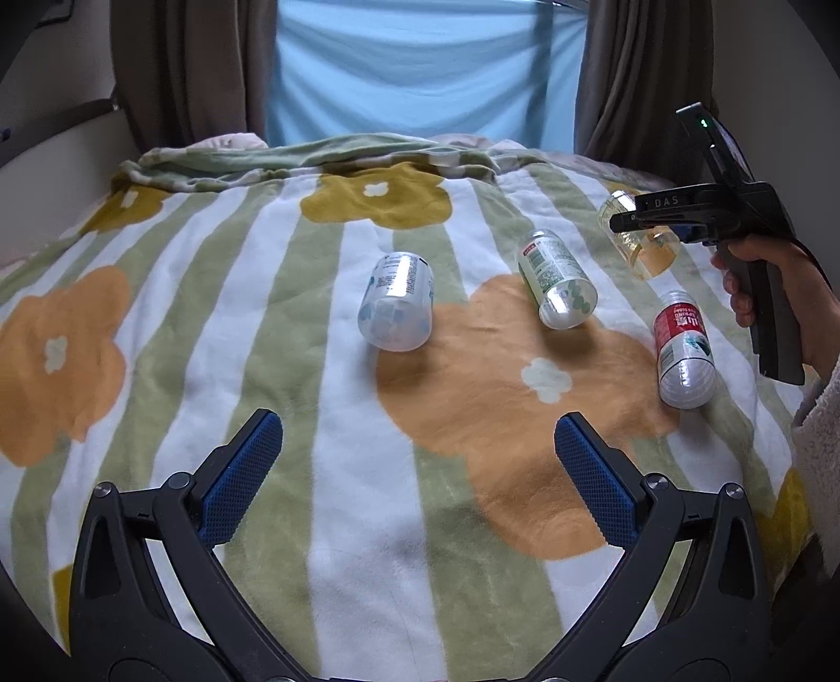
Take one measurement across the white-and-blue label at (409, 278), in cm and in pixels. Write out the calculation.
Physical span ≈ 5.3 cm
Endpoints: (371, 276), (432, 280)
Span in pixels = √((432 - 371)² + (280 - 276)²) = 61 px
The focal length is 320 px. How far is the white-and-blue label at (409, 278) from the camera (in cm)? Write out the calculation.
Distance from the camera = focal length · physical span / span in pixels = 320 · 5.3 / 61 = 27.8 cm
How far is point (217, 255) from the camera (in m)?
0.360
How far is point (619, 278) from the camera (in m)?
0.375
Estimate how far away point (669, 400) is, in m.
0.223
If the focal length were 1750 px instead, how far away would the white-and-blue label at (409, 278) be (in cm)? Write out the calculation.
Distance from the camera = focal length · physical span / span in pixels = 1750 · 5.3 / 61 = 152.0 cm
